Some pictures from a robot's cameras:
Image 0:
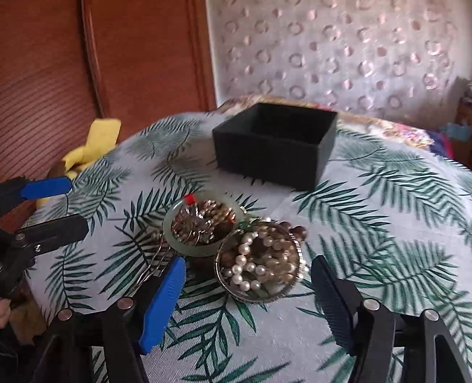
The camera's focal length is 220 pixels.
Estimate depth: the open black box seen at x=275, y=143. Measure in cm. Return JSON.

{"result_cm": 22.2}

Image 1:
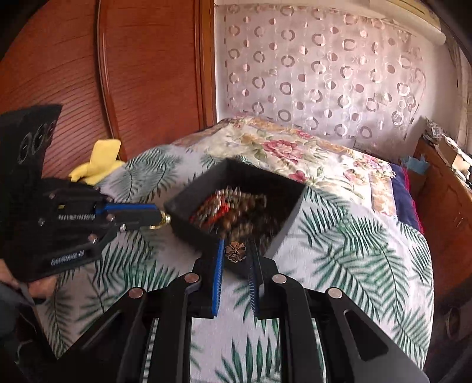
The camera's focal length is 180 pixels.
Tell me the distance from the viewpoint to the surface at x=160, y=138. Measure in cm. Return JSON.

{"result_cm": 101.5}

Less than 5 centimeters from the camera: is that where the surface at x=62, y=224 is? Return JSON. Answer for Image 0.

{"result": false}

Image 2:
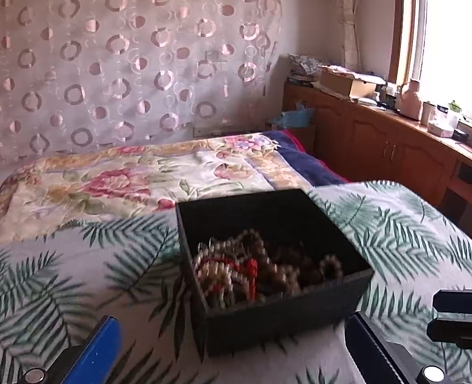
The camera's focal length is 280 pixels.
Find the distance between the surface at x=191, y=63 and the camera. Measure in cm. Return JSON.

{"result_cm": 182.9}

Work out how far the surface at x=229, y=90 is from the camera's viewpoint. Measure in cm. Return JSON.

{"result_cm": 200.1}

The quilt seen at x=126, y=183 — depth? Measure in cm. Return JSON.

{"result_cm": 99.7}

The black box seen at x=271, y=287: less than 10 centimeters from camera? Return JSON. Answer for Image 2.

{"result": false}

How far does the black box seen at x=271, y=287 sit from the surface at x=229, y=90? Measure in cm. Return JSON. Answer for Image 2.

{"result_cm": 198.6}

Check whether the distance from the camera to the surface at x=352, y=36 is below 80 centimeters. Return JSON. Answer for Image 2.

{"result": false}

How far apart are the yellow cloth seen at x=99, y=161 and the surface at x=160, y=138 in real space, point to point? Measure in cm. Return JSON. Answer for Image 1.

{"result_cm": 56.8}

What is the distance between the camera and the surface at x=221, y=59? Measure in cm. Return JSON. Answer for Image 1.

{"result_cm": 170.6}

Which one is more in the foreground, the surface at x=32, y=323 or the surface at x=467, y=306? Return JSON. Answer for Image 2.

{"result": "surface at x=467, y=306"}

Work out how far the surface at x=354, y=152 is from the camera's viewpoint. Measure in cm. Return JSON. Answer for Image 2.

{"result_cm": 159.3}

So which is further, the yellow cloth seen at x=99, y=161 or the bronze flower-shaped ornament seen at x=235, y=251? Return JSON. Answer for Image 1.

{"result": "yellow cloth"}

